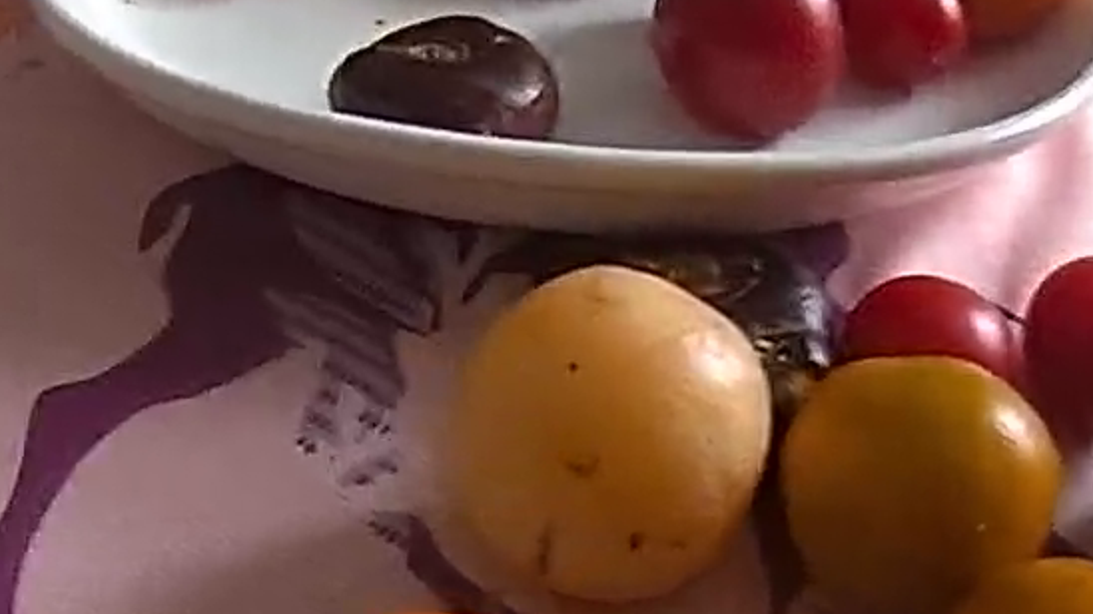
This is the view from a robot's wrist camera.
**Question:** Let's figure out how wide the pale yellow fruit near (611, 423) is. I need it in mm. Leave out the unit.
**Answer:** 39

